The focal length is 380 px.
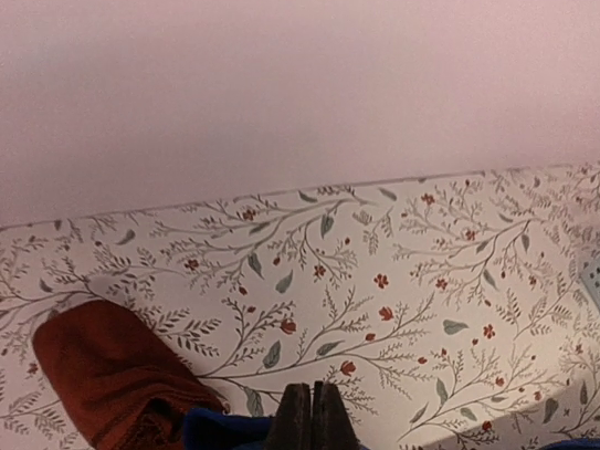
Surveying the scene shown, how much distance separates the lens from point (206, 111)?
35.1 cm

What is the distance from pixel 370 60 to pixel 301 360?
0.995ft

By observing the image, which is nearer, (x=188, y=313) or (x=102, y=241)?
(x=188, y=313)

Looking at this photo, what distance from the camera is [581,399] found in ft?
1.092

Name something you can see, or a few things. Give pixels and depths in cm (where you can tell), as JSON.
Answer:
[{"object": "blue towel", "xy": [223, 437]}, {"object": "floral cloth", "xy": [402, 269], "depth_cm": 42.4}]

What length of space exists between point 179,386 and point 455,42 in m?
0.419

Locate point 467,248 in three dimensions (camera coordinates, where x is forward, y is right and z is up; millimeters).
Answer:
(447, 213, -31)

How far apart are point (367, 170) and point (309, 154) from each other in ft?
0.292

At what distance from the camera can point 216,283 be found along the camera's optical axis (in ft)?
1.310

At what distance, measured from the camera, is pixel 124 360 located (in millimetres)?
296

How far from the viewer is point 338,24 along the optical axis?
0.983 ft

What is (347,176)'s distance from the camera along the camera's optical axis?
0.477 metres

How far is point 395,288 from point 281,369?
0.155 metres

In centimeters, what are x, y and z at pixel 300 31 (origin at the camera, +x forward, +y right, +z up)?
(30.0, -0.1, 16.9)

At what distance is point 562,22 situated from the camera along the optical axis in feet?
1.034

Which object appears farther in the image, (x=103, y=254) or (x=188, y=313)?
(x=103, y=254)

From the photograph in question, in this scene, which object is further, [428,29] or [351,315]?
[351,315]

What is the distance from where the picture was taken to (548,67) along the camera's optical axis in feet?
1.220
